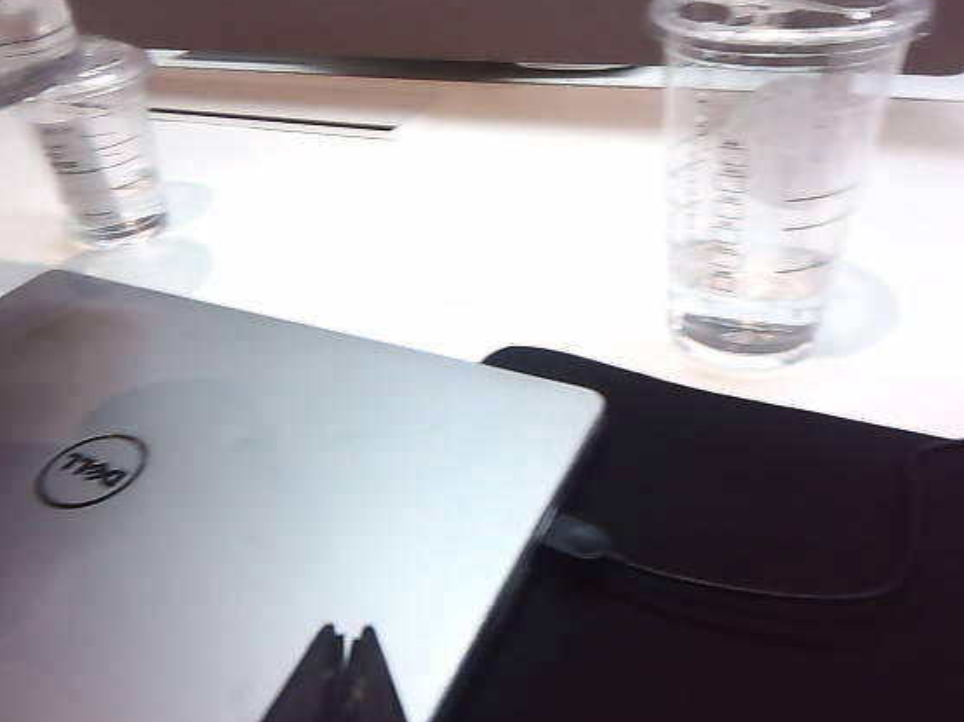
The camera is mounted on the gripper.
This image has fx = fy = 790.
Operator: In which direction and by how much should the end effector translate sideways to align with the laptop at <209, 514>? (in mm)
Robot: Left: 68 millimeters.
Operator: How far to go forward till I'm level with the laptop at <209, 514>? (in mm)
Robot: 139 millimeters.
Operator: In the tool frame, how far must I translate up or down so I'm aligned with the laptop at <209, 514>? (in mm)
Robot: Down: 108 millimeters.
